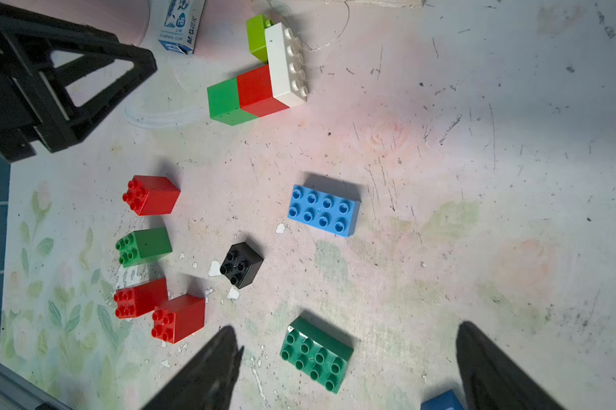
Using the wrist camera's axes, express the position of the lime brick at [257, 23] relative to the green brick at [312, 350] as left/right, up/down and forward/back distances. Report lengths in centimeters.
Left: 5.8 cm, up: 29.7 cm and forward: 2.1 cm.
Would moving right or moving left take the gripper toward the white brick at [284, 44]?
Left.
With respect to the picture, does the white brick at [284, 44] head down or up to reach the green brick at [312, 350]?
Down.
